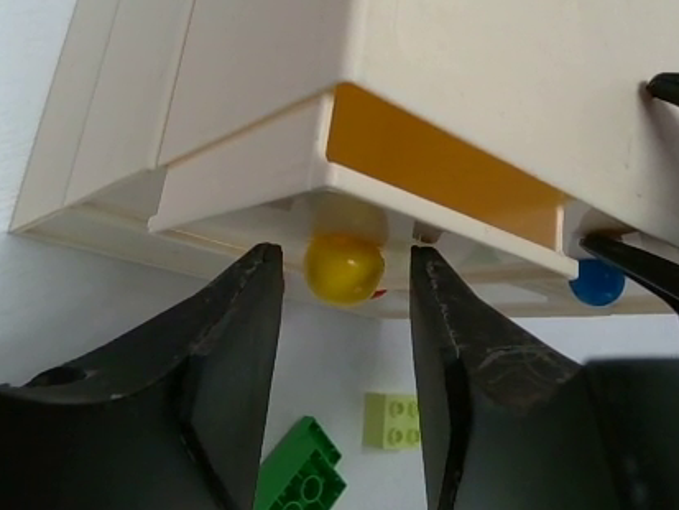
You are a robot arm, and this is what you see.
> Putting the blue knob near (597,282) and the yellow knob near (344,264) in a lunchbox without changing their sideways order in the image, on which side does the yellow knob near (344,264) end up: right or left?
Left
> In the camera image, which one lacks the other on its left side: the yellow knob near (344,264) or the blue knob near (597,282)?
The yellow knob
